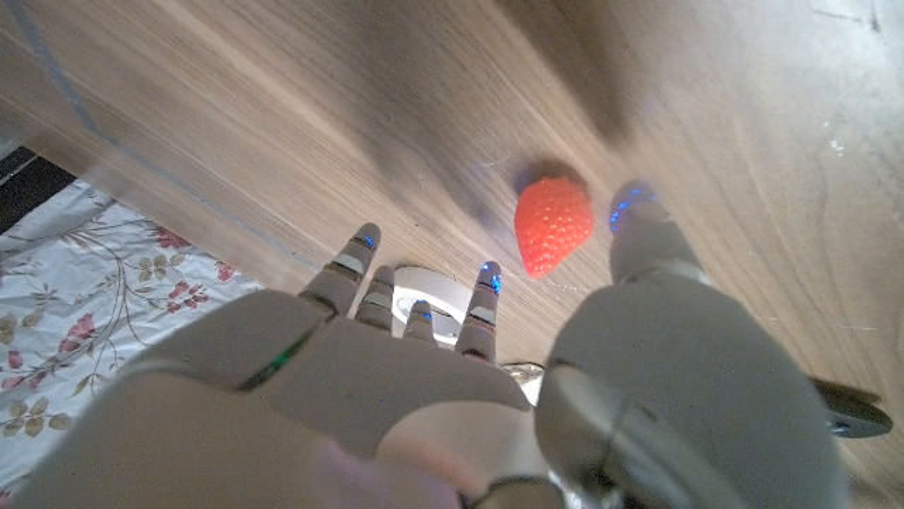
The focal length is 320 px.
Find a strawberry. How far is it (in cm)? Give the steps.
Location: (550, 224)
Endpoints: (519, 246), (584, 190)
Span in pixels = sqrt((584 - 519)^2 + (246 - 190)^2) = 86 px
True span: about 4.0 cm
Distance from the camera = focal length * true span / span in pixels = 320 * 4.0 / 86 = 14.9 cm
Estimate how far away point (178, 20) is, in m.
0.181
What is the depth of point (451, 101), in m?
0.157
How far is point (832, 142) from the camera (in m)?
0.114
